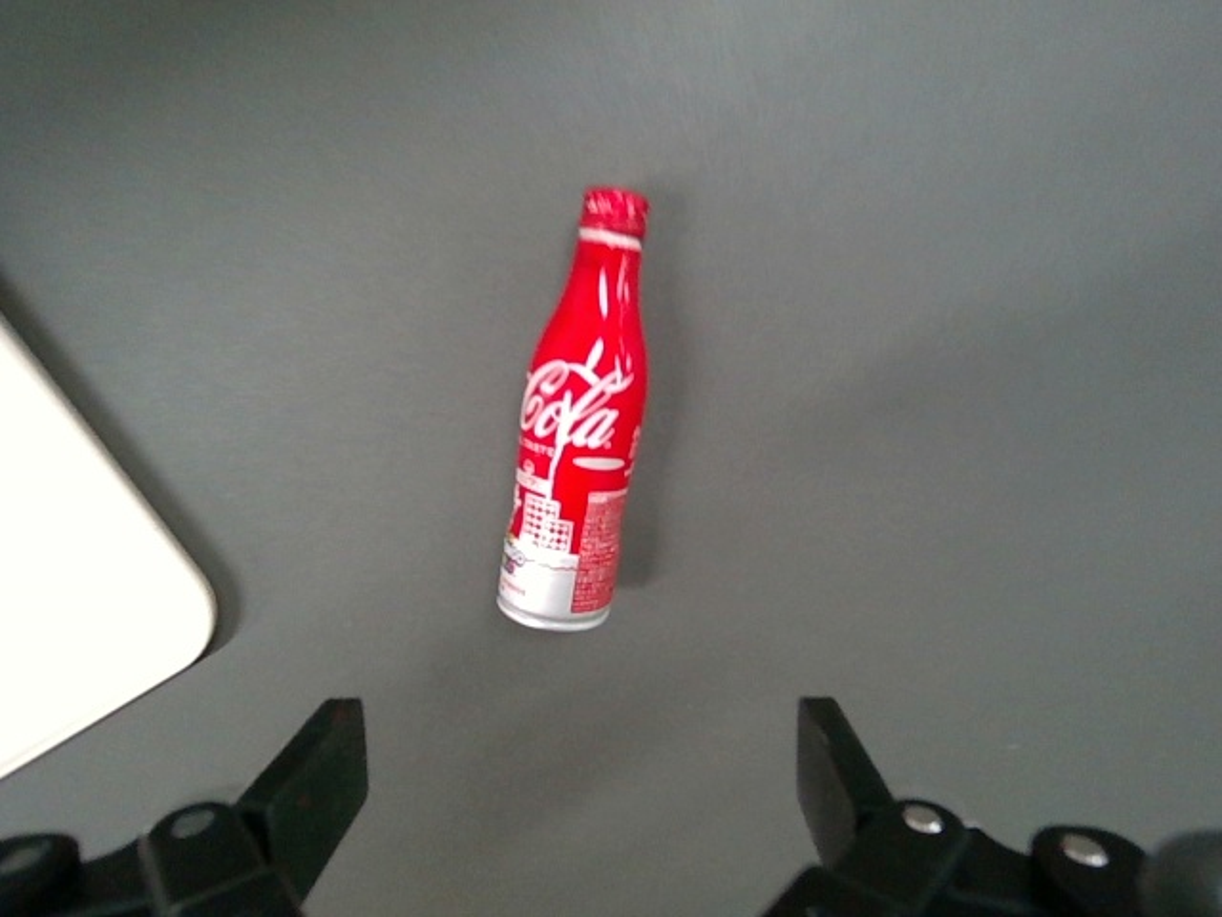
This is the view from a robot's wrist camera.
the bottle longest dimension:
7 in.
